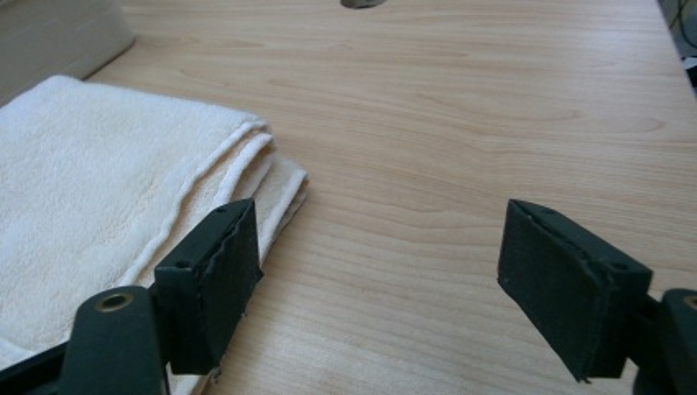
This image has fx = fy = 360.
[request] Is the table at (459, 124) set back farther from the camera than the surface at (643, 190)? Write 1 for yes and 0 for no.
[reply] 1
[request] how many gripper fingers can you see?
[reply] there are two gripper fingers.
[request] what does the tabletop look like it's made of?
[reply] light wood or wood laminate
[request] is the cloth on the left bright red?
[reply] no, it's a cream white
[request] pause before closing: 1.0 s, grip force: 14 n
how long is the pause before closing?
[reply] 1.0 s
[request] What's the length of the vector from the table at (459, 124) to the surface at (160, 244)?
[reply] 6.8 in.
